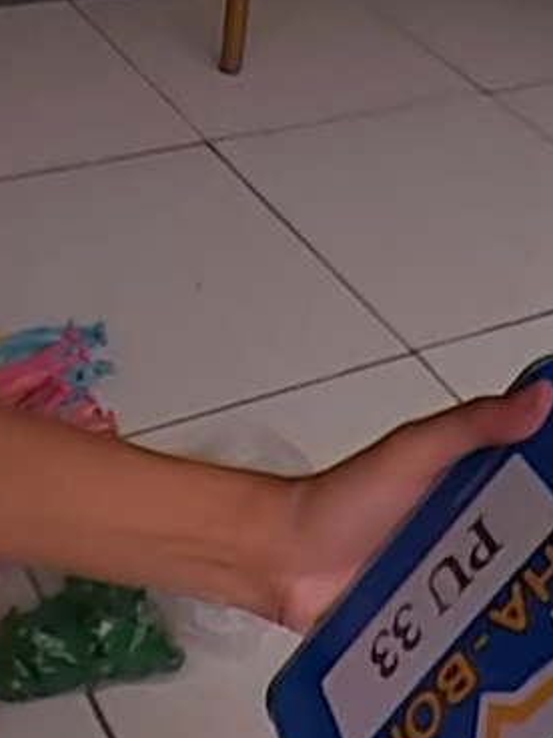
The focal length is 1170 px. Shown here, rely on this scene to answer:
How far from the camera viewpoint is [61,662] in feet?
2.278

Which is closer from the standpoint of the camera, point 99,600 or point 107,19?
point 99,600

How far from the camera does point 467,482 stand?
37.7cm

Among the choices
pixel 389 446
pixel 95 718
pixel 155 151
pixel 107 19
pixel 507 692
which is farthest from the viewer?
pixel 107 19

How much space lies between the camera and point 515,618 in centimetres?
33.3

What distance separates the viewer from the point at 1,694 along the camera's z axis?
0.709m

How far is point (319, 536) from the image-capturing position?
39.5 cm

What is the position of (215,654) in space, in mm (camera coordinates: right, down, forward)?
(-39, 180, 744)

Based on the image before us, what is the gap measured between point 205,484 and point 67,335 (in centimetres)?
46.2

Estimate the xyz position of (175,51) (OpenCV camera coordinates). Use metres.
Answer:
(-0.116, -0.364, 1.329)

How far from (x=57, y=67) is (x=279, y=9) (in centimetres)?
32.2

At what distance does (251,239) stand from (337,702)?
805 mm

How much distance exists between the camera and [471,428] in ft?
1.222

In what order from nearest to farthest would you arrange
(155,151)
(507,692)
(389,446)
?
(507,692), (389,446), (155,151)

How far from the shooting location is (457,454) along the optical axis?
1.237ft

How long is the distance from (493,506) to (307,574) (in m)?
0.072

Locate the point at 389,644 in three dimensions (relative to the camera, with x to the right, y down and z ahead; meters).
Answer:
(0.035, 0.086, 0.371)

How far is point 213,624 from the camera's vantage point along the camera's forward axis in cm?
73.2

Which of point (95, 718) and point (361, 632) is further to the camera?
point (95, 718)

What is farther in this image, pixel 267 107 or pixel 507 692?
pixel 267 107

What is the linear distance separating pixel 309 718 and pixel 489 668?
0.080 meters

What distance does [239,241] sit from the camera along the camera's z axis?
114.6cm

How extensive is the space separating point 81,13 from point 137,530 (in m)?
1.088
